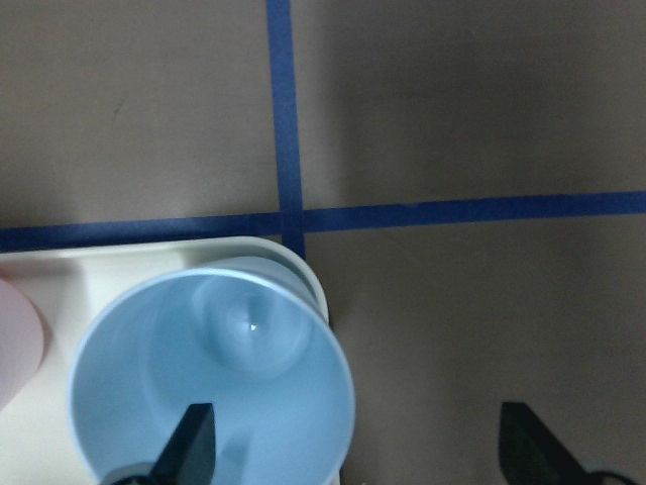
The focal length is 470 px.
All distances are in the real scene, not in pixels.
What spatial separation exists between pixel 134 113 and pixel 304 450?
0.15 meters

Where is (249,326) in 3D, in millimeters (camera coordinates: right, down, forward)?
(-33, 36, 205)

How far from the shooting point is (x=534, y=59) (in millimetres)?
195

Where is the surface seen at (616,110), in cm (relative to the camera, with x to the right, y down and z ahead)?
(12.4, -5.7, 19.9)

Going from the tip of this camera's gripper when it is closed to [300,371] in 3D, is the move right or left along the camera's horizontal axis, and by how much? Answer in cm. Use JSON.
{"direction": "left", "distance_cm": 2.3}

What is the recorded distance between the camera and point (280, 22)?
0.19 meters

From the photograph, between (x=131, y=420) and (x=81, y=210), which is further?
(x=81, y=210)

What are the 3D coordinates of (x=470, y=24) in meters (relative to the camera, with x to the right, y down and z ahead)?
(0.060, -0.090, 0.193)

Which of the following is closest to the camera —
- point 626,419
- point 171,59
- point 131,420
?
point 131,420

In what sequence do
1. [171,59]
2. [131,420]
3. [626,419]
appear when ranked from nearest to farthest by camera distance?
[131,420] < [171,59] < [626,419]

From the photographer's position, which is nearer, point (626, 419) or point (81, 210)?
point (81, 210)

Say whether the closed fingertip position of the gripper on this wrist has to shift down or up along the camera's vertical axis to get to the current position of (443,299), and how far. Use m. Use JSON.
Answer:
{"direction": "up", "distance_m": 0.033}

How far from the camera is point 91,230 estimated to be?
0.659 ft

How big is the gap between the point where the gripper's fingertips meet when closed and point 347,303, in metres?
0.06

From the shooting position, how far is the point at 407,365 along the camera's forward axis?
21.3 centimetres

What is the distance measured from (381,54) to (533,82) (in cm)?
6.5

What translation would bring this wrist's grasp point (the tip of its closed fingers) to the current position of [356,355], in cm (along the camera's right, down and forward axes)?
(0.2, -0.7, 5.2)

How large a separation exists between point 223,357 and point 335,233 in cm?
7.4

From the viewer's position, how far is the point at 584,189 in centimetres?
20.4

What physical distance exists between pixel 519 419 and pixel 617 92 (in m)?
0.15

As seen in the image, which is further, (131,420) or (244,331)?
(244,331)

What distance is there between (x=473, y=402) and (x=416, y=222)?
0.290 feet

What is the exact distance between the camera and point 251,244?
7.68 inches

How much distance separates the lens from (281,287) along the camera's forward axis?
0.513 feet

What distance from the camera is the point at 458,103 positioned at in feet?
0.65

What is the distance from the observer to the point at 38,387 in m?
0.21

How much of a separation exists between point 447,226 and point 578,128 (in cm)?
6.9
